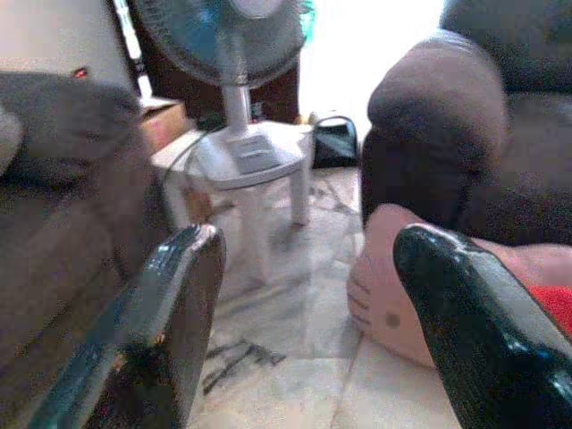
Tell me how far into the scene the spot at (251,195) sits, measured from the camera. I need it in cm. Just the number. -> 82.2
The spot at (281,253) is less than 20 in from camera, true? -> no
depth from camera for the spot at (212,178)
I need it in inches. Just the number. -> 31.0
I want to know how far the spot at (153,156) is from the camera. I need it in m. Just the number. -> 0.934
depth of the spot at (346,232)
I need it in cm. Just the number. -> 114.1
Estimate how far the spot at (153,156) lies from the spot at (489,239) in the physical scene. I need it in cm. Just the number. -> 79.7
